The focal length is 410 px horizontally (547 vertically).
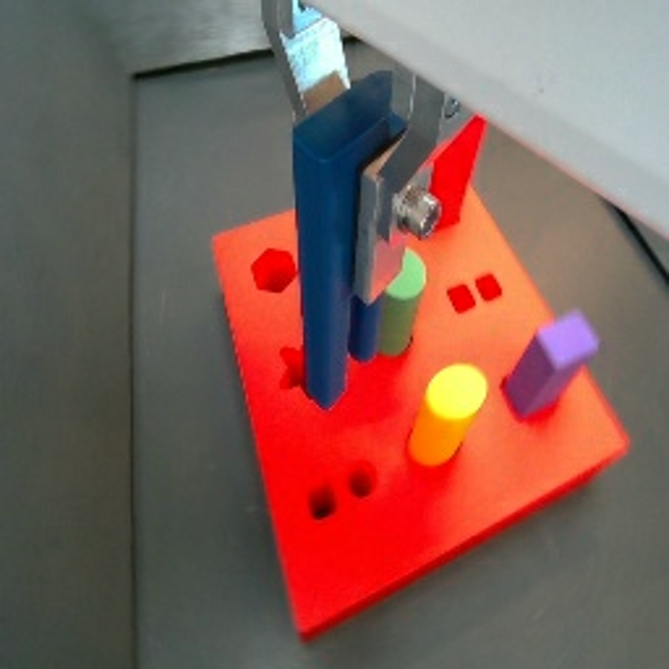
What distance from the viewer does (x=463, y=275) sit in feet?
1.06

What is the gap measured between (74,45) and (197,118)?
13.4 centimetres

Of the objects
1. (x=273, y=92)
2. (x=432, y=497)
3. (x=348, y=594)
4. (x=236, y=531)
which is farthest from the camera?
(x=273, y=92)

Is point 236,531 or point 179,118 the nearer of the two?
point 236,531

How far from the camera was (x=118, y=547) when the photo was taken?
0.869 feet

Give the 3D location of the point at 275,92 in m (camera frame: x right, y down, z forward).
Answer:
(-0.064, -0.229, 0.508)

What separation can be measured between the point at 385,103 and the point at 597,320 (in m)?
0.34

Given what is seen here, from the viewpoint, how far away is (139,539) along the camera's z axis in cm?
28.1

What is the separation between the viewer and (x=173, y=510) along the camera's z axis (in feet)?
0.95

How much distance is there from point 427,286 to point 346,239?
7.98 inches

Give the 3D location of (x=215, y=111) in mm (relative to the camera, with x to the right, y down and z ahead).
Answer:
(-134, -204, 490)

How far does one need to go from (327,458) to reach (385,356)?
2.76 inches

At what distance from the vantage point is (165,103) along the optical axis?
495 mm

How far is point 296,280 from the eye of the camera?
0.32 meters

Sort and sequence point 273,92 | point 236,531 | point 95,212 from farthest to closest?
point 273,92 > point 95,212 > point 236,531

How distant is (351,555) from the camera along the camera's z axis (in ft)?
0.77

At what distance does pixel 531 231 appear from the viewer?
0.42 m

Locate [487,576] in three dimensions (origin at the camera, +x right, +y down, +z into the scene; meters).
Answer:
(0.109, 0.122, 0.276)

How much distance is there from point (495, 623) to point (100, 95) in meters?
0.52

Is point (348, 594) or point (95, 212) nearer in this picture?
point (348, 594)

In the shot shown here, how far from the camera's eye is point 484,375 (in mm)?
285

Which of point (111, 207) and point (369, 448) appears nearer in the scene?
point (369, 448)

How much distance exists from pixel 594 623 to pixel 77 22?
64.4 cm
